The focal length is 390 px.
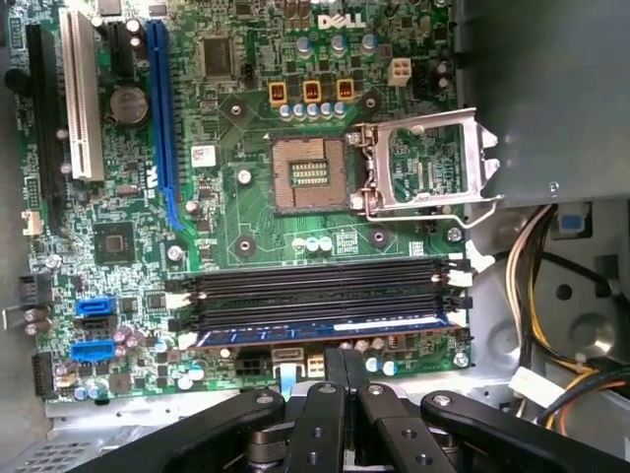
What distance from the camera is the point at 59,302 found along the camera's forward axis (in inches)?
8.38

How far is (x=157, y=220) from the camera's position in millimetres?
214

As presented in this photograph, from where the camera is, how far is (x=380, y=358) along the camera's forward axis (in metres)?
0.215

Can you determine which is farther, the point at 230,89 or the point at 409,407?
the point at 230,89

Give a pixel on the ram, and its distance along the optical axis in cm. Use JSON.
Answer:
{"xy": [325, 330], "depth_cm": 20.1}

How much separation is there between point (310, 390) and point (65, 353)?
0.558 ft

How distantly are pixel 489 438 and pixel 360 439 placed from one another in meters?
0.034

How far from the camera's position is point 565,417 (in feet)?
0.694

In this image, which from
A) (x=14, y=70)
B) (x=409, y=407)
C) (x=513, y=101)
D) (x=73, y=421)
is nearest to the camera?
(x=409, y=407)

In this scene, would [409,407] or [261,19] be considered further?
[261,19]

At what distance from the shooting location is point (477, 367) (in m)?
0.234

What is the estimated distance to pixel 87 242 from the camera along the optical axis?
213 millimetres

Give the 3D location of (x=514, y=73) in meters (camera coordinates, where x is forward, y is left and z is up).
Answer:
(0.176, -0.091, 0.077)

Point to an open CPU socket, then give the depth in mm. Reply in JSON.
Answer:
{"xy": [307, 176], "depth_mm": 215}

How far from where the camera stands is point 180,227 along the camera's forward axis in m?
0.200

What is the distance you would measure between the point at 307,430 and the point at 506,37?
0.623ft

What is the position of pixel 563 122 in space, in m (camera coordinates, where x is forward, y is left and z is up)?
(0.146, -0.094, 0.045)

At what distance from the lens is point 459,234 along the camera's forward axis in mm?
217

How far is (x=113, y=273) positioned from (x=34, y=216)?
51 mm
